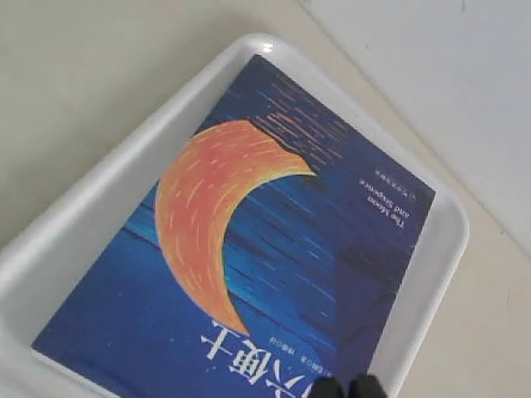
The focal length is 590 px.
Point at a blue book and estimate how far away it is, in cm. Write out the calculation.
Location: (246, 286)
Edges: (144, 199), (365, 370)
Span in pixels = √((365 - 144)² + (370 - 199)²) = 279 px
Physical span ≈ 14.7 cm
Distance from the camera = focal length · physical span / span in pixels = 590 · 14.7 / 279 = 31.1 cm
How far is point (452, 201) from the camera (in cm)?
41.9
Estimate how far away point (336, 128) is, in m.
0.38
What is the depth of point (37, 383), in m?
0.25
